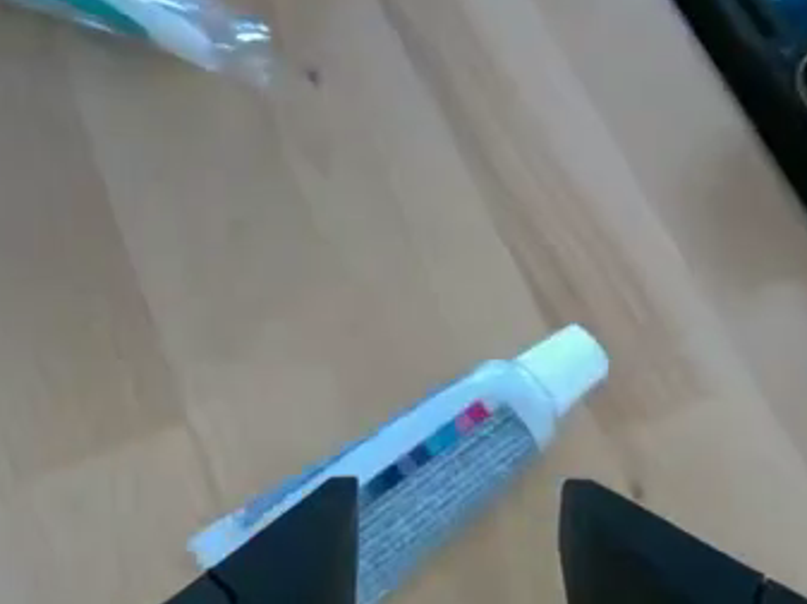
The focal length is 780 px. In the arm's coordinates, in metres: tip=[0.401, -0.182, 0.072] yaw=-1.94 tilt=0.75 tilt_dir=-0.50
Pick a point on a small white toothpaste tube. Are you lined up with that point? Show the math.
Small white toothpaste tube: at (403, 458)
Where the gripper would land if it went straight down: (397, 581)
Gap right in the image ≈ 0.001 m
Gap up in the image ≈ 0.026 m
Image right, in the arm's axes = (cos(yaw), sin(yaw)) = (cos(-1.94), sin(-1.94)) = (-0.361, -0.933)
Image up, in the arm's axes = (-sin(yaw), cos(yaw)) = (0.933, -0.361)
Move = gap right · image right + gap up · image up = 0.001 · (-0.361, -0.933) + 0.026 · (0.933, -0.361) = (0.024, -0.010) m
New position = tip + move = (0.401, -0.182) + (0.024, -0.010) = (0.425, -0.192) m
Distance to move = √(0.024² + (-0.010)²) = 0.026 m
Lined up (within 0.02 m)? 0.026 ≥ 0.02, so no
